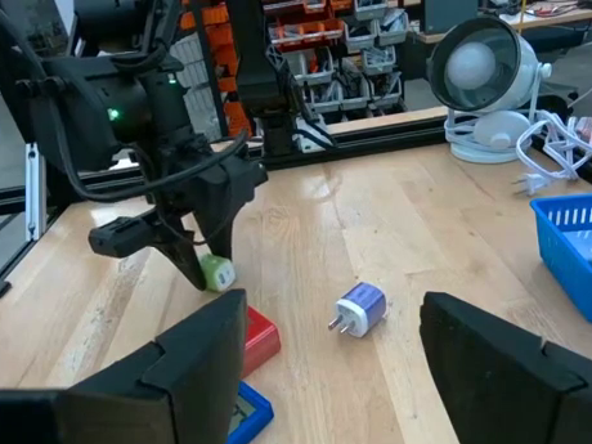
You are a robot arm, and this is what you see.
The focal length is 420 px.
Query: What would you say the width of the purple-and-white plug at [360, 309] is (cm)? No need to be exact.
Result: 4 cm
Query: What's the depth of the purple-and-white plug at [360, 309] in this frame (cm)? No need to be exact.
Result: 33 cm
